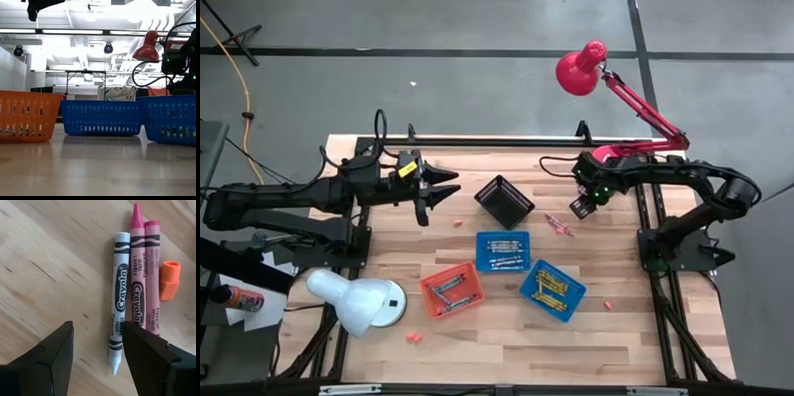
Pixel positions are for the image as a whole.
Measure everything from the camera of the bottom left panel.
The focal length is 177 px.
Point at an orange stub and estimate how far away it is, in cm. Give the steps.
Pixel: (168, 280)
Edge pixels: (170, 261), (170, 299)
Apparent size = 299 - 261 = 38 px
True size ~ 2.4 cm
Depth = focal length * true size / apparent size = 177 * 2.4 / 38 = 11.2 cm
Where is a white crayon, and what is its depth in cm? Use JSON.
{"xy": [117, 303], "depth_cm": 10.8}
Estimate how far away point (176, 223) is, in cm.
10.6
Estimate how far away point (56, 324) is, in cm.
11.8
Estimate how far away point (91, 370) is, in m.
0.125
